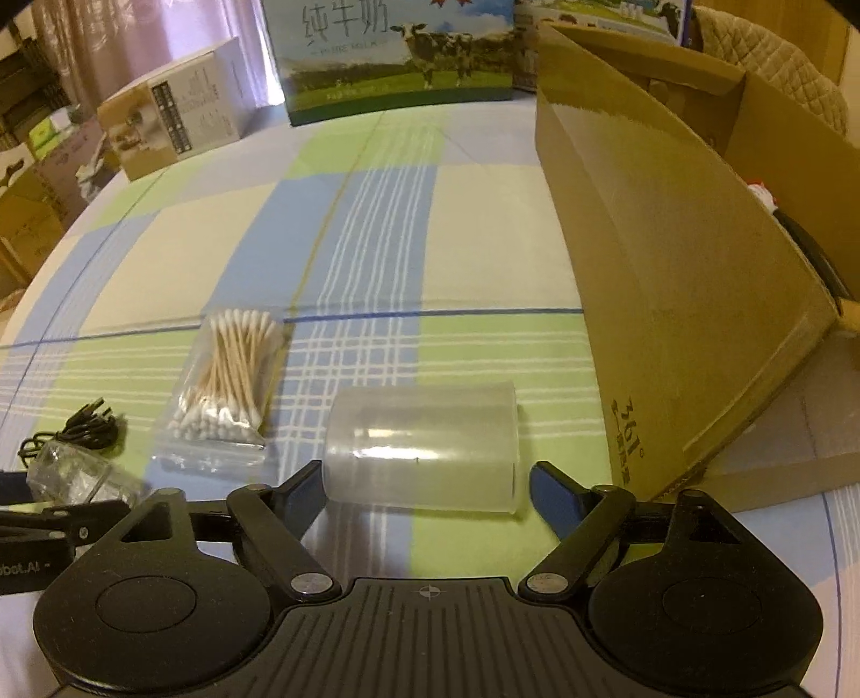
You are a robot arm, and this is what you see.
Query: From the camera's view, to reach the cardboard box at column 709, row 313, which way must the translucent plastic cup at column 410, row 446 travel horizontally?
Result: right
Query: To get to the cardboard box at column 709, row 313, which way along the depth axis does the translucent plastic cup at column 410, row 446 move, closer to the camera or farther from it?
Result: closer
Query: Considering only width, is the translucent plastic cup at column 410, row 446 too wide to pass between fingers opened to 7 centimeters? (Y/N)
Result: N
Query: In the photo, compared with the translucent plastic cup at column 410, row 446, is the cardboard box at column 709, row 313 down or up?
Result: up
